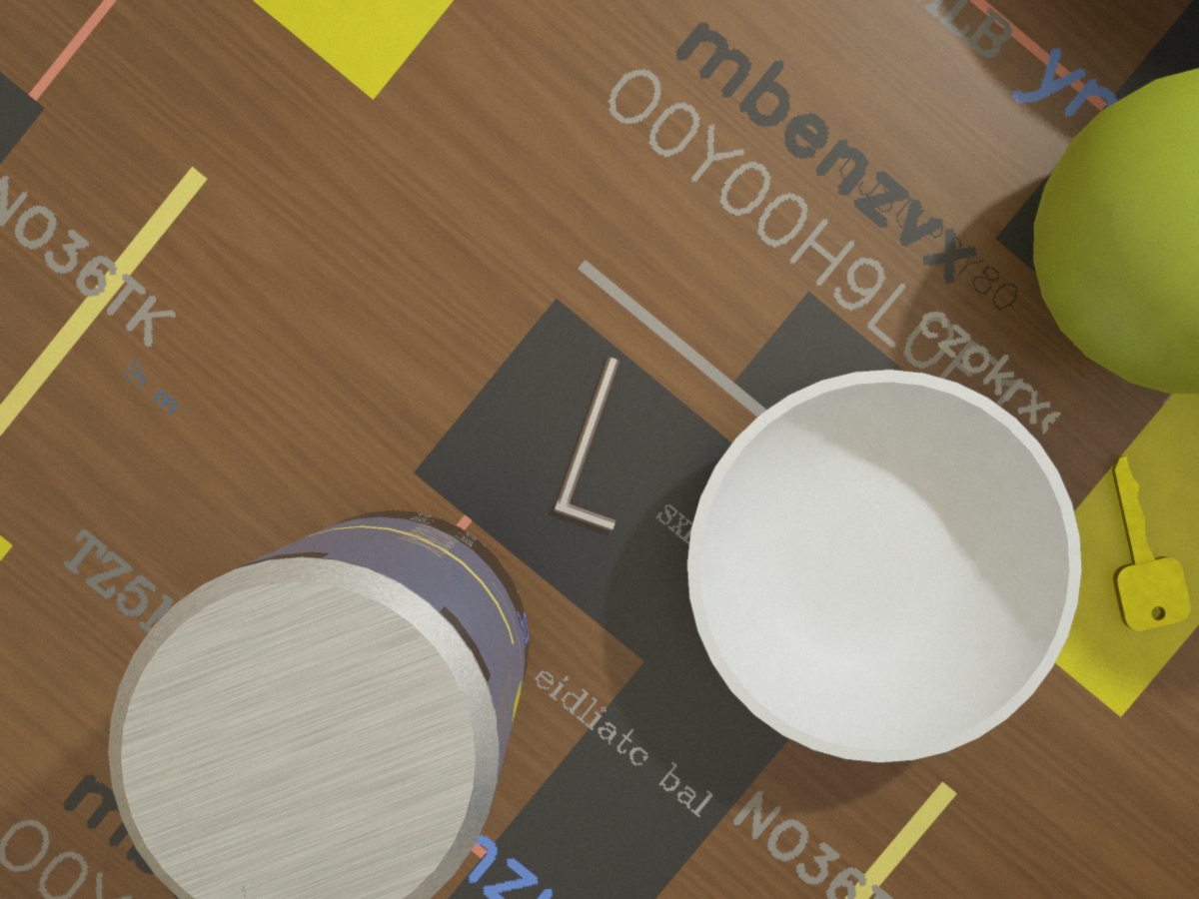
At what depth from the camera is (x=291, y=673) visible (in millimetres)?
218

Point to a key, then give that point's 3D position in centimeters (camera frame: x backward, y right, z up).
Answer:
(1145, 570), at (-32.6, 15.1, -3.4)

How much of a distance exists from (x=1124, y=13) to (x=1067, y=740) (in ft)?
0.664

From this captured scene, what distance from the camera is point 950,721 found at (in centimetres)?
30.6

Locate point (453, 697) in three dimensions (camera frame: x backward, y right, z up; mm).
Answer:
(-219, -27, -46)

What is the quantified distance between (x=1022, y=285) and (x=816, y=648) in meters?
0.116

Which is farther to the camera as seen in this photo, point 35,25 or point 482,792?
point 35,25

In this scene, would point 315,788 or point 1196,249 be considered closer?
point 315,788

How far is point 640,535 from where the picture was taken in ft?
1.076

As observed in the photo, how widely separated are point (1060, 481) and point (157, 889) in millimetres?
270

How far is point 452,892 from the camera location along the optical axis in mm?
331

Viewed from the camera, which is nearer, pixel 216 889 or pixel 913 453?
pixel 216 889

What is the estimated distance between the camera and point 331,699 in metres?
0.218

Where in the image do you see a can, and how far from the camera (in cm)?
[324,716], 21.9 cm

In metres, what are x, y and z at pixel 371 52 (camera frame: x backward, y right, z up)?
(-0.323, -0.063, 0.109)

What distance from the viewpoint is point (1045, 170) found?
0.325 metres

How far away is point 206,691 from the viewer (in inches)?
8.59

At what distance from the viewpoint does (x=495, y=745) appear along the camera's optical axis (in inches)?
8.75

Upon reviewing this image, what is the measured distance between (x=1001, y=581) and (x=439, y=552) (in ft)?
0.503
